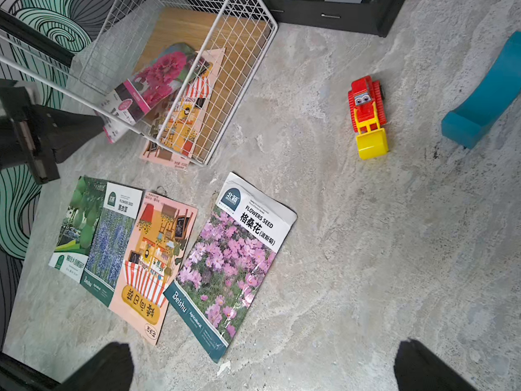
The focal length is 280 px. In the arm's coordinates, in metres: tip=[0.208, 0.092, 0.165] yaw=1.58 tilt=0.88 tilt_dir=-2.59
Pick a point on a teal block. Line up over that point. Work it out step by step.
Teal block: pixel (467, 122)
Where the gripper would land: (364, 311)
Offset right in the image ≈ 0.088 m
Offset up in the image ≈ 0.130 m
Image right, in the arm's axes = (cos(yaw), sin(yaw)) = (cos(1.58), sin(1.58)) = (-0.009, 1.000)
Image up, in the arm's axes = (-sin(yaw), cos(yaw)) = (-1.000, -0.009)
Move = offset right · image right + offset up · image up = 0.088 · (-0.009, 1.000) + 0.130 · (-1.000, -0.009) = (-0.131, 0.087) m
Goal = tip + move = (0.208, 0.092) + (-0.131, 0.087) = (0.077, 0.179) m
Length of the move = √((-0.131)² + 0.087²) = 0.157 m
Lined up before moving (within 0.02 m)? 0.157 ≥ 0.02, so no
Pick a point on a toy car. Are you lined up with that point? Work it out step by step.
Toy car: pixel (365, 96)
Where the gripper would land: (364, 311)
Offset right in the image ≈ 0.021 m
Offset up in the image ≈ 0.174 m
Image right, in the arm's axes = (cos(yaw), sin(yaw)) = (cos(1.58), sin(1.58)) = (-0.009, 1.000)
Image up, in the arm's axes = (-sin(yaw), cos(yaw)) = (-1.000, -0.009)
Move = offset right · image right + offset up · image up = 0.021 · (-0.009, 1.000) + 0.174 · (-1.000, -0.009) = (-0.174, 0.019) m
Goal = tip + move = (0.208, 0.092) + (-0.174, 0.019) = (0.034, 0.111) m
Length of the move = √((-0.174)² + 0.019²) = 0.175 m
Lined up (within 0.02 m)? 0.175 ≥ 0.02, so no
